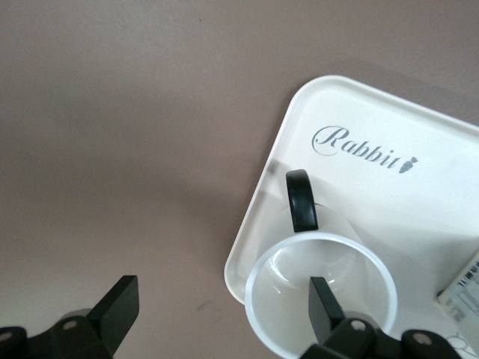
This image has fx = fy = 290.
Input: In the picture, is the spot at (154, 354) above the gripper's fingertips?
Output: No.
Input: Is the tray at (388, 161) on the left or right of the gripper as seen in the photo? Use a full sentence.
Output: From the hand's current position, the tray at (388, 161) is to the right.
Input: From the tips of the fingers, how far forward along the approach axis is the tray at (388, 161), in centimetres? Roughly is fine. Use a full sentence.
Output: In the gripper's forward direction, the gap from the tips to the tray at (388, 161) measures 9 centimetres.
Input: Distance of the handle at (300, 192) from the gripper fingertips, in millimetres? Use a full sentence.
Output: The handle at (300, 192) lies roughly 77 millimetres from the fingertips.
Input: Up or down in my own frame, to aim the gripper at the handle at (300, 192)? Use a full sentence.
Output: In the gripper's own frame, pointing straight at the handle at (300, 192) requires the gripper to move up.
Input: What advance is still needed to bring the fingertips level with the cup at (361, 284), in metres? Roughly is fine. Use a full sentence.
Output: The forward offset of the cup at (361, 284) from the gripper's fingertips along the gripper's axis is 0.07 metres.
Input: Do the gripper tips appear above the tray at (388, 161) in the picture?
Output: No.
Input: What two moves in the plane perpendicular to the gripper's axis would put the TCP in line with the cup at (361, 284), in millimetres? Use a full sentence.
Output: The alignment correction needed for the cup at (361, 284) in the gripper's own frame is 110 millimetres to the right and 29 millimetres down.
